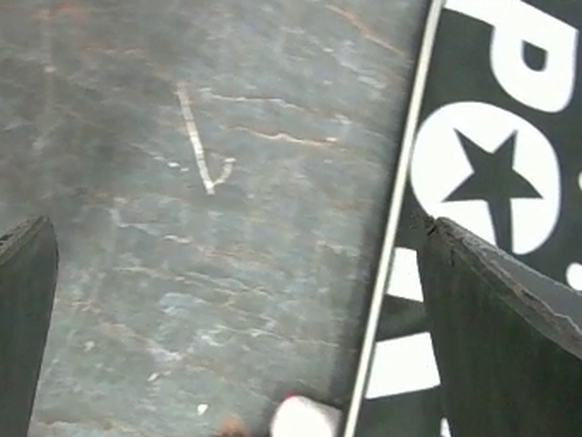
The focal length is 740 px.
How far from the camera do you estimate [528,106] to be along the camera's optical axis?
479mm

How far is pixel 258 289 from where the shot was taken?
441mm

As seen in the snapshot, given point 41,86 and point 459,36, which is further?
point 459,36

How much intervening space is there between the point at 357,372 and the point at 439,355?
0.289 m

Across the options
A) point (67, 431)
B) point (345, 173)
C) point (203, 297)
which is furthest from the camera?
point (345, 173)

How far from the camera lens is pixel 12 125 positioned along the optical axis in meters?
0.398

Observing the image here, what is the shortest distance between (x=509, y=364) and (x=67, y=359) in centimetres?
33.5

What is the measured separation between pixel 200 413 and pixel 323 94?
0.207m

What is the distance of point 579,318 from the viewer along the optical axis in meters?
0.097

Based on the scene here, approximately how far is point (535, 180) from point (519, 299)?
15.30 inches

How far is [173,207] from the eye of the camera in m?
0.427

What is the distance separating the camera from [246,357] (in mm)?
434

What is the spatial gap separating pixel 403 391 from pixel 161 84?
223 mm

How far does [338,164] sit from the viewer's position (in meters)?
0.469

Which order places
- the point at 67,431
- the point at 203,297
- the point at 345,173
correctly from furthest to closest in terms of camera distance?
the point at 345,173, the point at 203,297, the point at 67,431

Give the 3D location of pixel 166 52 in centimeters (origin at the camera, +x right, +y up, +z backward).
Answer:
(-7.5, 10.1, -43.5)

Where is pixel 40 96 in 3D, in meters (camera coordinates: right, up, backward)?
(-0.142, 0.069, -0.405)

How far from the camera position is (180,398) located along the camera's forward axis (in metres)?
0.417

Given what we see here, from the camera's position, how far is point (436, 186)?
447 mm

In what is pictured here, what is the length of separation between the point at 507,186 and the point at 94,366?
0.265 meters

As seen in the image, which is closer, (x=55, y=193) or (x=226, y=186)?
(x=55, y=193)

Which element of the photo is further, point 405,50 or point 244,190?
point 405,50

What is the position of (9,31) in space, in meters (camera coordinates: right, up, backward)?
(-0.160, 0.106, -0.402)
